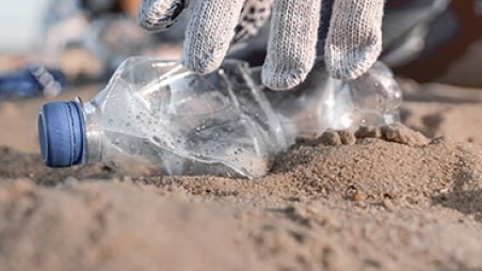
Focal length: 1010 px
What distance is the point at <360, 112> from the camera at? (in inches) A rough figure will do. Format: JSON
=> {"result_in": 23}
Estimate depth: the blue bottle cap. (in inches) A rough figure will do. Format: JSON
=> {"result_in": 19}
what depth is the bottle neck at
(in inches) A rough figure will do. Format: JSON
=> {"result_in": 20}
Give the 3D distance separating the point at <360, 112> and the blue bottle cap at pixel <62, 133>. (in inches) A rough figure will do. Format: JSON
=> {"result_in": 8}
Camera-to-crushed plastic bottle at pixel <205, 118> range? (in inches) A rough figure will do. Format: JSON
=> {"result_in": 21}
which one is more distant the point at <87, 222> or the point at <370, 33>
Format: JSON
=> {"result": "point at <370, 33>"}
